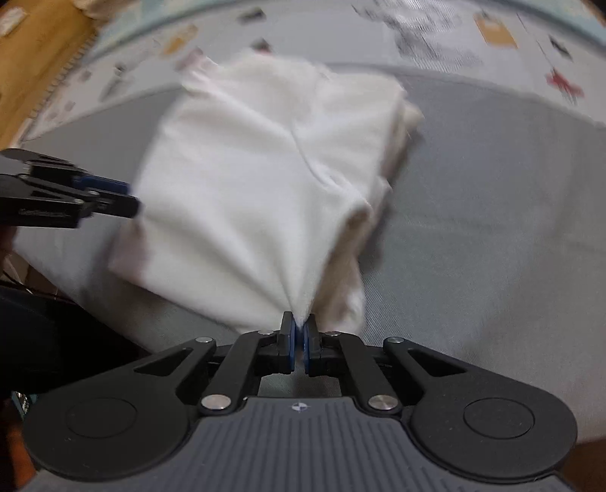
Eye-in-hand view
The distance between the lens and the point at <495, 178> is 21 centimeters.
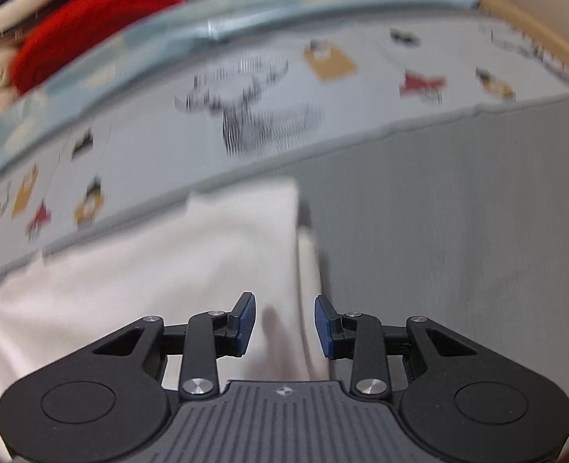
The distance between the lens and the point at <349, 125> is 32 centimeters.
